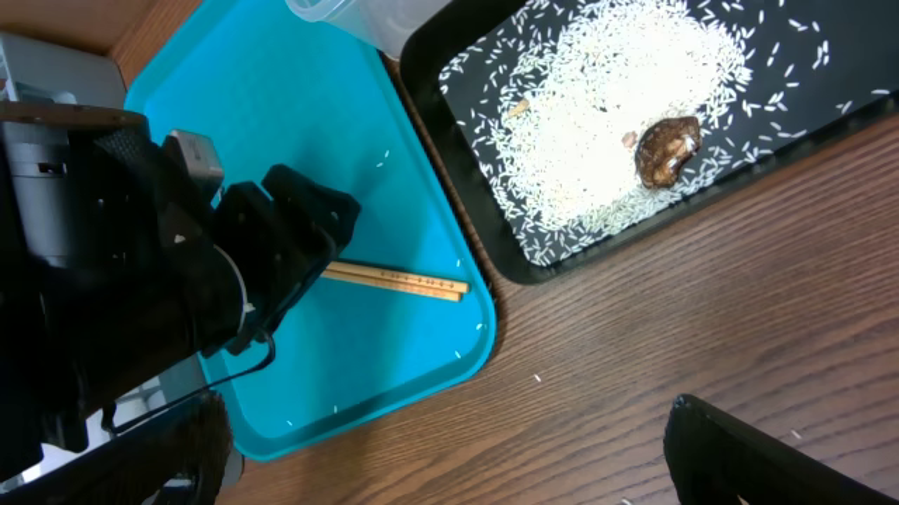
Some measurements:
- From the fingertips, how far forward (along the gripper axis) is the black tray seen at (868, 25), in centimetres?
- roughly 18.9 cm
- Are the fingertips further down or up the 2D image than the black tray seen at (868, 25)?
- down
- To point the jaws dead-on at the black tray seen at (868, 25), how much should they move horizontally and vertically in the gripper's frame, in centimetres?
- 21.5 cm right, 8.0 cm up
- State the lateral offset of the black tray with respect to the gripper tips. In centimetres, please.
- 21.5 cm right
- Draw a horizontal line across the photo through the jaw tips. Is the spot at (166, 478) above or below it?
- below
